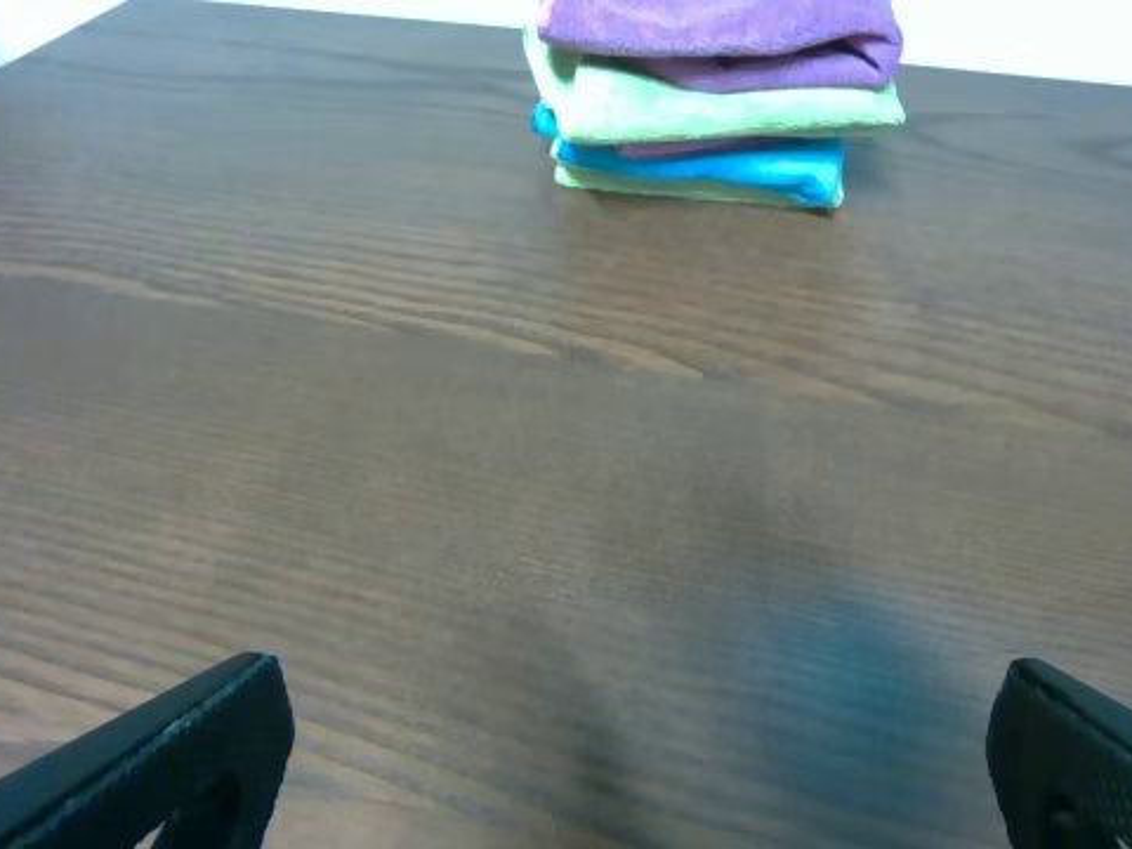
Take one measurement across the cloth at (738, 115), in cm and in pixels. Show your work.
Real size ~ 15.3 cm
Endpoints: (535, 82), (854, 134)
Apparent size = sqrt((854 - 535)**2 + (134 - 82)**2) = 323 px
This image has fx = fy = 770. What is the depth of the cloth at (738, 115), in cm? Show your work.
Depth = focal length * real size / apparent size = 770 * 15.3 / 323 = 36.5 cm
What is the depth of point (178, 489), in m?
0.28
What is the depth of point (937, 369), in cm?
32.4
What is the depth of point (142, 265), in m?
0.37
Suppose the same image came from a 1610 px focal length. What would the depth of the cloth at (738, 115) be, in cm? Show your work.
Depth = focal length * real size / apparent size = 1610 * 15.3 / 323 = 76.3 cm
